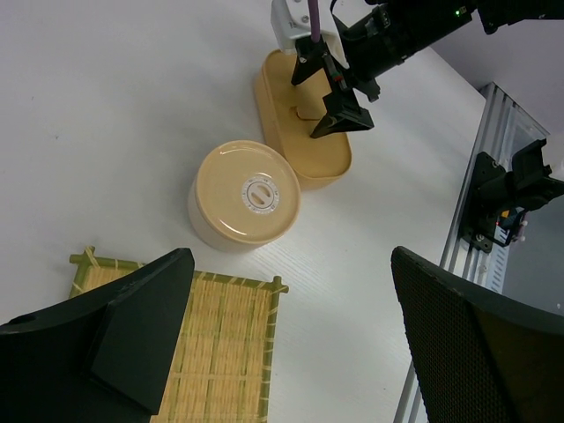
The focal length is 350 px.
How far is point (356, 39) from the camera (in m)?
0.34
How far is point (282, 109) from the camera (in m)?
0.44
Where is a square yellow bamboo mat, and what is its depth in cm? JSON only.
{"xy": [211, 344], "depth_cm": 36.5}
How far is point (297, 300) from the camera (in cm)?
42.5
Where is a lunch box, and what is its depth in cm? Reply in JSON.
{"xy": [300, 141], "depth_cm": 43.8}
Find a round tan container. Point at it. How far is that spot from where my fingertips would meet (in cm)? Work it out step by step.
Where the fingertips would meet: at (288, 256), depth ≈ 14.9 cm
Round tan container: at (245, 192), depth ≈ 36.4 cm
Ahead = object depth − fingertip depth = 36.4 − 14.9 = 21.5 cm
Right of the fingertips ≈ -4.4 cm
Down from the fingertips ≈ -4.0 cm
Straight-line distance = √(ahead² + right² + down²) = √(21.5² + (-4.4)² + (-4.0)²) = 22.3 cm
